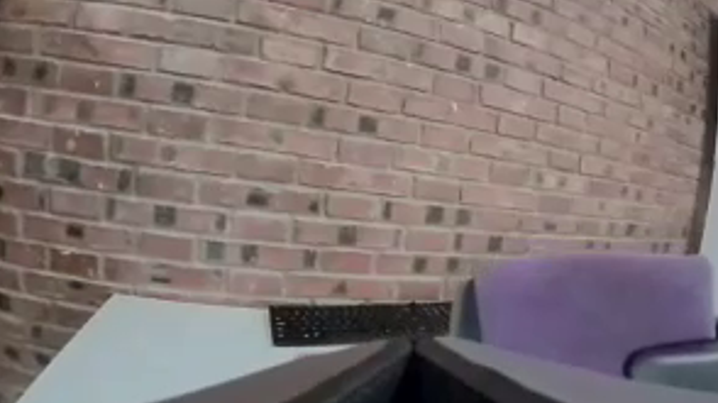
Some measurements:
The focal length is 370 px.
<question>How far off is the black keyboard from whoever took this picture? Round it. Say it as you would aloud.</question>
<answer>Sixty-one centimetres</answer>
